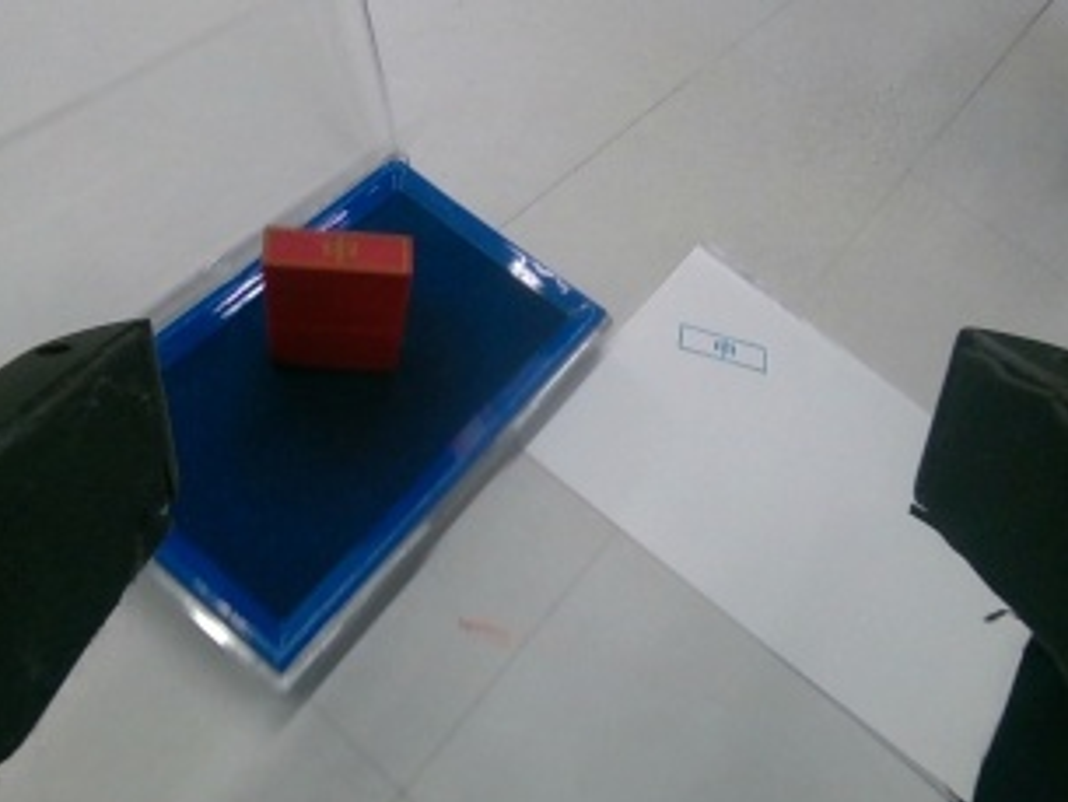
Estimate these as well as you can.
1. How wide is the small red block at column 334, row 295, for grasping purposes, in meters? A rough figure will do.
0.03m
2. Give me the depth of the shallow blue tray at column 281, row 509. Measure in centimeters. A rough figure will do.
18cm
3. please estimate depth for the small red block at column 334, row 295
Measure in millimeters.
172mm
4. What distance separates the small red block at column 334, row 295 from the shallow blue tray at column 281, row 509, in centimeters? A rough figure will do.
5cm
